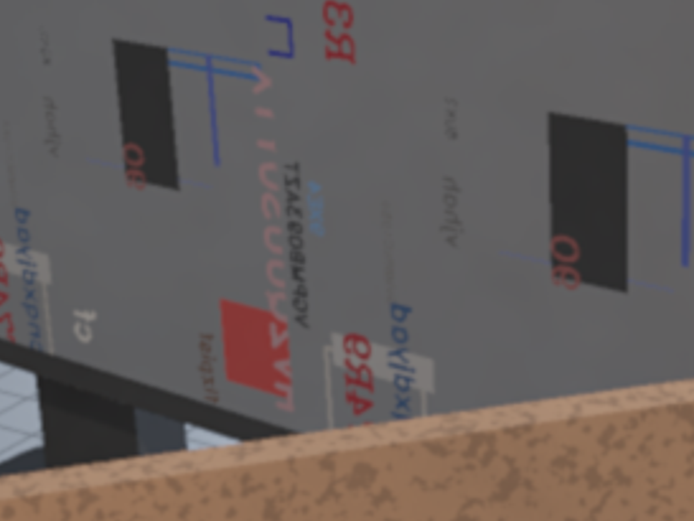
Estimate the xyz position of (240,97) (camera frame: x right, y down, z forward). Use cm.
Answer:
(-3.4, -5.2, 70.9)

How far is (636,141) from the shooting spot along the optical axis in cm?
61.3

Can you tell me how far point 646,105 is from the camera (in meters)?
0.608

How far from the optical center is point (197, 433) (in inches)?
38.96

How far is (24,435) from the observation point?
99.7 centimetres

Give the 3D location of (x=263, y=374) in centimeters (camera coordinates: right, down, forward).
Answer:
(-2.8, 3.8, 74.1)

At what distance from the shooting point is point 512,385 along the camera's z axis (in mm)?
670

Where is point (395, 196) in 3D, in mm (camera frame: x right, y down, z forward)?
(14, -19, 678)

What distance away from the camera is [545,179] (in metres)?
0.638

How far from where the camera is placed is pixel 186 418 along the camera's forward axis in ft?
2.544

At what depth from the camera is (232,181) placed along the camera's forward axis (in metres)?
0.723

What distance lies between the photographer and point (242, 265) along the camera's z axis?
2.401 ft
